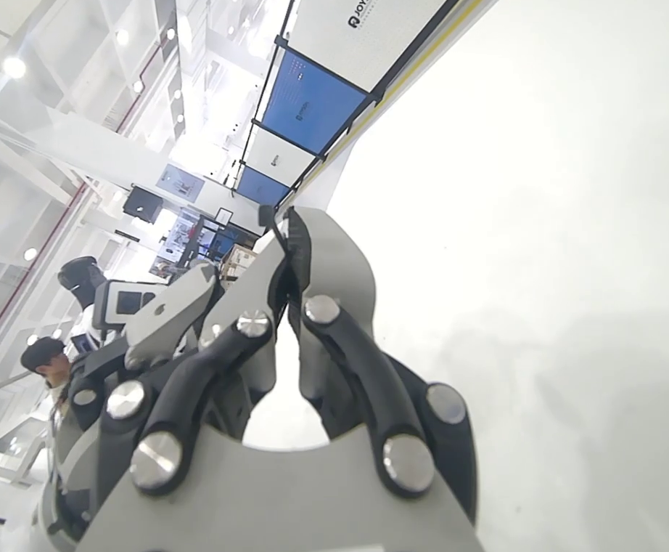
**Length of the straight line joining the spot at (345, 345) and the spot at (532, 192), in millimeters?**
184

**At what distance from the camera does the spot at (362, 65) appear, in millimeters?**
1836

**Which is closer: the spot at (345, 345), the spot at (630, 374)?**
spot at (345, 345)

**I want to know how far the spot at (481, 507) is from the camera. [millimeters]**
173

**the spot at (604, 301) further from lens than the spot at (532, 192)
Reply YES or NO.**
NO

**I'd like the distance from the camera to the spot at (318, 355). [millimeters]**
91

